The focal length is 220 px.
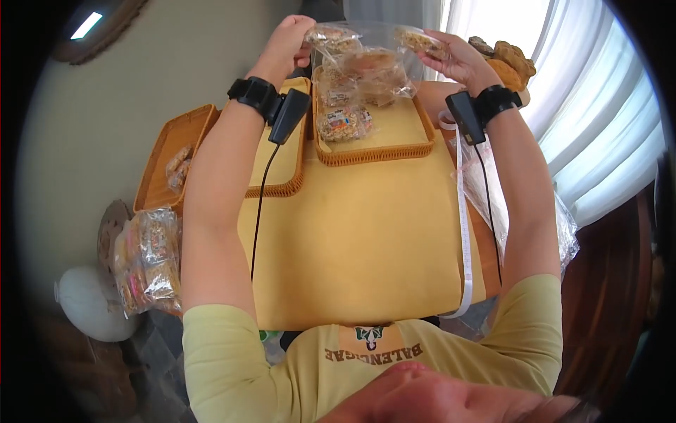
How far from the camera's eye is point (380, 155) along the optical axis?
41.1 cm

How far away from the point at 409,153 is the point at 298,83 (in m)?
0.357

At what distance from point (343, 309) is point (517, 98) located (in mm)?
408

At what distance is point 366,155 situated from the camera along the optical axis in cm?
40.8

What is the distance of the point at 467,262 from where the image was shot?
1.079ft

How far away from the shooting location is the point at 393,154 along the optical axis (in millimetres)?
410

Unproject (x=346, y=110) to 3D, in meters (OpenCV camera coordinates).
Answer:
(0.006, -0.198, 0.415)

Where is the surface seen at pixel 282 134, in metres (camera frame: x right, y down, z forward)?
(-0.072, -0.086, 0.240)

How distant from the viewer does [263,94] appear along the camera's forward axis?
0.663ft

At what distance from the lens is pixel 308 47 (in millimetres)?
244

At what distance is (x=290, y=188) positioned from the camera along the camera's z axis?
38.8 centimetres

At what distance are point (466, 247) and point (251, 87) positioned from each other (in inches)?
16.19

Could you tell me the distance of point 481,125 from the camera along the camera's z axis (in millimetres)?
218

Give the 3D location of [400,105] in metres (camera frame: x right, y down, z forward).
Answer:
(0.140, -0.245, 0.475)

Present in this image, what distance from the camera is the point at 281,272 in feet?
1.168
